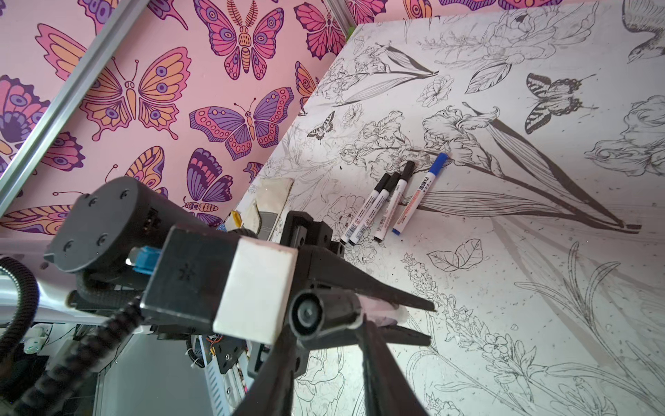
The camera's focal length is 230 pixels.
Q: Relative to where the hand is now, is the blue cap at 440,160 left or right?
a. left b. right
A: b. right
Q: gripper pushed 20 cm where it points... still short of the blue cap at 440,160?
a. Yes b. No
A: a. Yes
